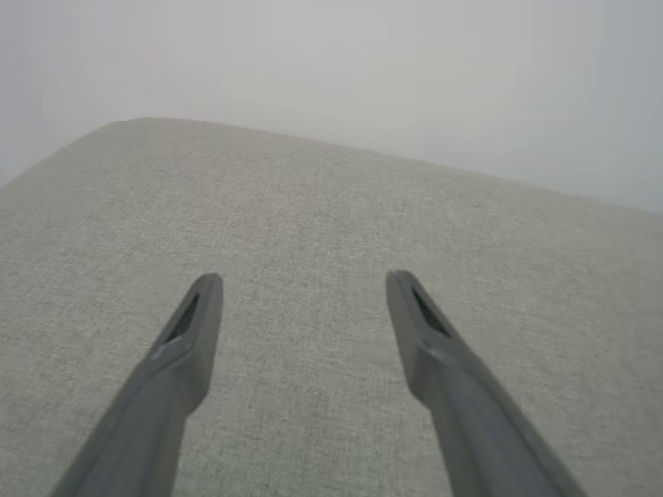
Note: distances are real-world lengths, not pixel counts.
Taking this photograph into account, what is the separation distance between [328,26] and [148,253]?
1.324 feet

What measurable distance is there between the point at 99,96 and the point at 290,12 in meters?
0.32

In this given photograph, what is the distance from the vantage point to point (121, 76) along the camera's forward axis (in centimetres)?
56.6

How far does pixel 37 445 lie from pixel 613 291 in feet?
1.10

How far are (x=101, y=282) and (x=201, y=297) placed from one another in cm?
17.2

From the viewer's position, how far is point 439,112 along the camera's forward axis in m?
0.57

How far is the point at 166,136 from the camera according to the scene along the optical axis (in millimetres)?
402

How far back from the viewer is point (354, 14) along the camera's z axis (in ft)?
1.64

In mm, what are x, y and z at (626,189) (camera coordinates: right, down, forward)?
(432, -87, 614)

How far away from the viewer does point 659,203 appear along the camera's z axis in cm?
62.0

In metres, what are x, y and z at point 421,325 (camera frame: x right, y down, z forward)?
(0.018, 0.015, 0.084)

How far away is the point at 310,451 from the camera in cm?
17.8

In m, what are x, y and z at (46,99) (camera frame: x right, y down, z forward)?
(-0.446, -0.232, 0.595)

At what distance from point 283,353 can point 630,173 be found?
61.7 cm

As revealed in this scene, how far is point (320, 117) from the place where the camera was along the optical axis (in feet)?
1.91

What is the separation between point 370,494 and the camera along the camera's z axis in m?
0.17

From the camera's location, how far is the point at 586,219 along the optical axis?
0.37 m

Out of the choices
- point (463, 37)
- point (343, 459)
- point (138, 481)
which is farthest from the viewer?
point (463, 37)

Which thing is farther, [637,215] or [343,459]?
[637,215]

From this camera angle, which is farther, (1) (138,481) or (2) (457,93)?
(2) (457,93)

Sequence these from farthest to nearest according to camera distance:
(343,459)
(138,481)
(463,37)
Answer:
(463,37) → (343,459) → (138,481)

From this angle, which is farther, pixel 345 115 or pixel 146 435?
pixel 345 115

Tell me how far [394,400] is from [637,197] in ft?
2.01
